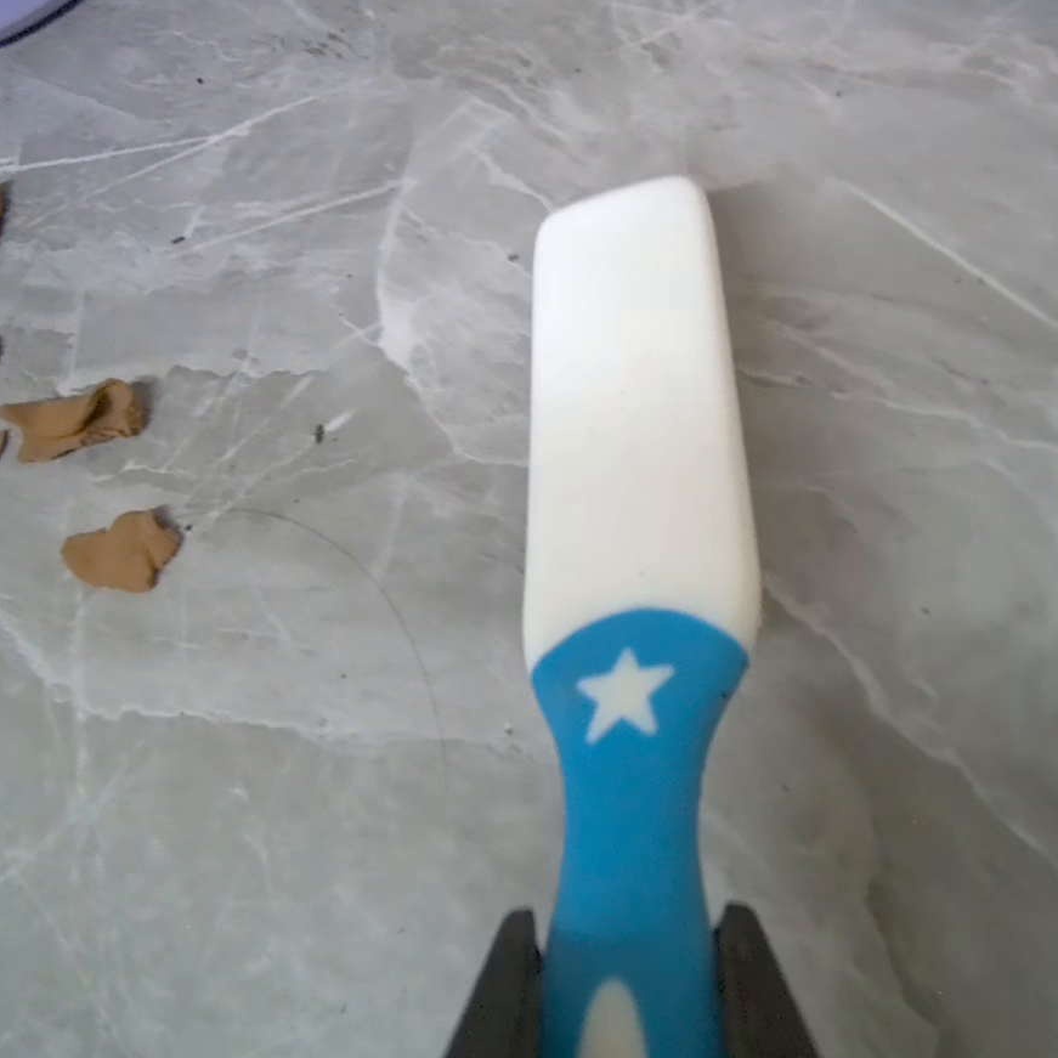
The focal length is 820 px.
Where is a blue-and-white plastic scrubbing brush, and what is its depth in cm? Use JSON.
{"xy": [640, 423], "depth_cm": 12.5}
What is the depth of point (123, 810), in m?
0.17
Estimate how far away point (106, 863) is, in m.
0.17
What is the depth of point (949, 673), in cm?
13.8
